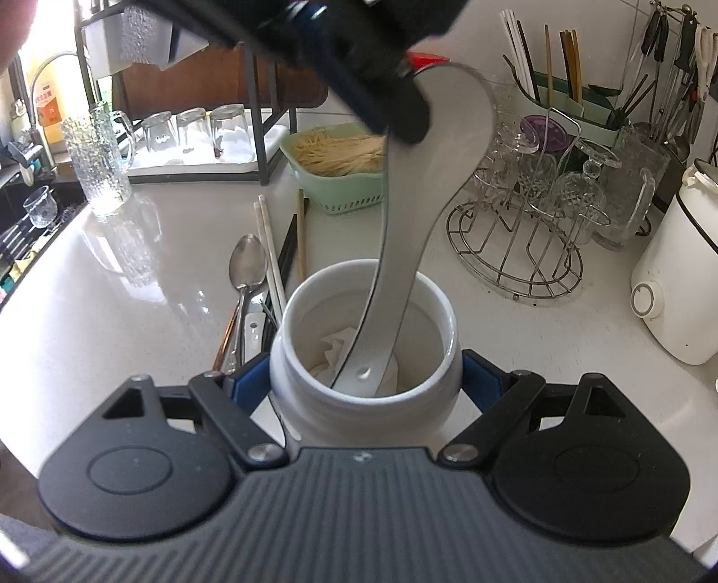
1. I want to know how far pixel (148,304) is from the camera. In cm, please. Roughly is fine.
The depth is 27 centimeters.
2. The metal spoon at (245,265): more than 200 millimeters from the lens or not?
Yes
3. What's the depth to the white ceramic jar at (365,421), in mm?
Roughly 95 millimeters.
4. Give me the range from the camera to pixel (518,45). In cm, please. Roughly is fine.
I'd estimate 30 centimeters.
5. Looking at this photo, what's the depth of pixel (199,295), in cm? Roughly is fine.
I'd say 29 centimeters.
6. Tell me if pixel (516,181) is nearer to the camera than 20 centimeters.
No
